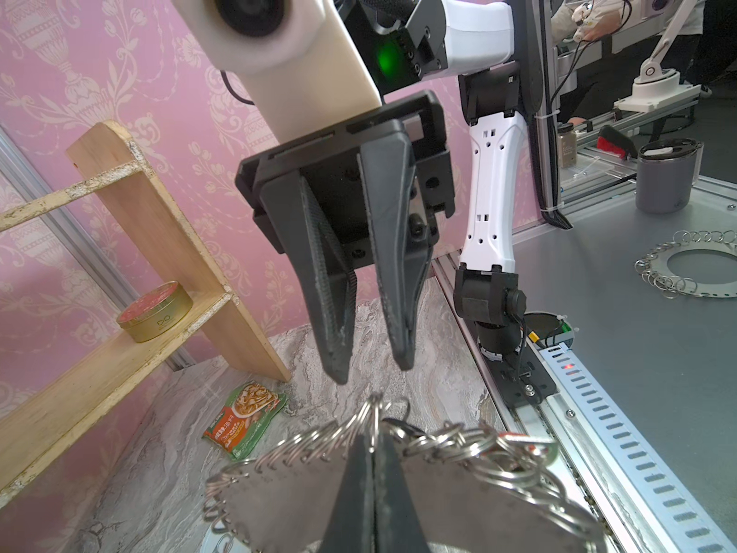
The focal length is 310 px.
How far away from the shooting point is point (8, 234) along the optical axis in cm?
58.9

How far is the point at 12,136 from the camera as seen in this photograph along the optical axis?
60.6 centimetres

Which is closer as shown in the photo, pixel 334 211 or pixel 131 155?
pixel 334 211

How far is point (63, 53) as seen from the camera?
55.1 cm

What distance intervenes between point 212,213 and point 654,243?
2.876 feet

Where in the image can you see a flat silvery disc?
(280, 498)

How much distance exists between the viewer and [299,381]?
2.010ft

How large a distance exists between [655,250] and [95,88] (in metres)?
1.037

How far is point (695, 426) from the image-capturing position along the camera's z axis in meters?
0.328

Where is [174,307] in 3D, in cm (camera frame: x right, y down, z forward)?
(-30.3, 4.5, 49.4)

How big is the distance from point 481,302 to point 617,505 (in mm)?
230

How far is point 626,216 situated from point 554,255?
173 mm

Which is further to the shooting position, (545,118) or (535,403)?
(545,118)

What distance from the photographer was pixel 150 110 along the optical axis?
1.965 feet

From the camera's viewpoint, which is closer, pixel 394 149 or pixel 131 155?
pixel 394 149

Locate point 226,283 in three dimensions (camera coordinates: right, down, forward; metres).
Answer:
(-0.233, 0.010, 0.516)

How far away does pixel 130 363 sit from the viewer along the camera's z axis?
0.441 meters

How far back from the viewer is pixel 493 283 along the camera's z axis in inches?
15.70
